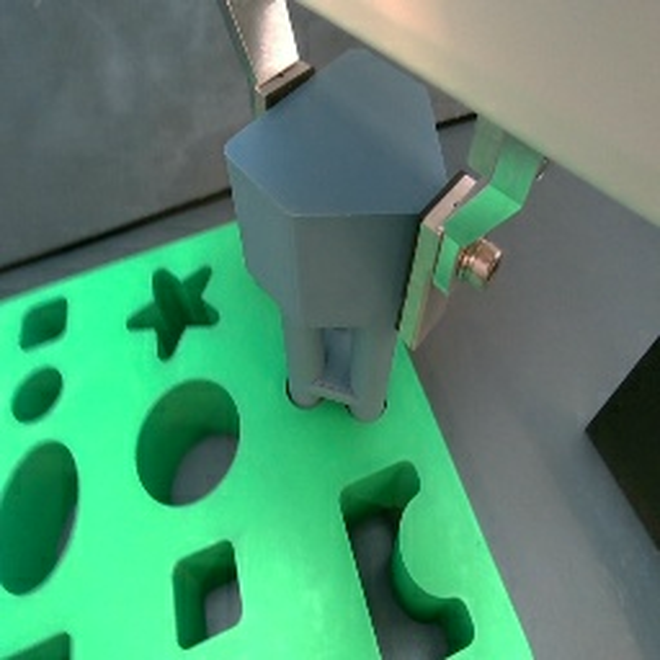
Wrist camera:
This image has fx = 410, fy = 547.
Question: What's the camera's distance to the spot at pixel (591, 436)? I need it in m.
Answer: The camera is 0.238m from the spot at pixel (591, 436).

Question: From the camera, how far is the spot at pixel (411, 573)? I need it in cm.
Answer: It's 16.8cm away.

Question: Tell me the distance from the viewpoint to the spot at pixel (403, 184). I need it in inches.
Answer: Around 6.3in.

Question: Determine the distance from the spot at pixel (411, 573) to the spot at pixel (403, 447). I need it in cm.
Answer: roughly 4.3cm

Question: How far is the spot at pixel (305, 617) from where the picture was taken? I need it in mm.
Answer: Looks like 162mm.

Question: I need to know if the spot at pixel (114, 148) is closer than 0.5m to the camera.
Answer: Yes

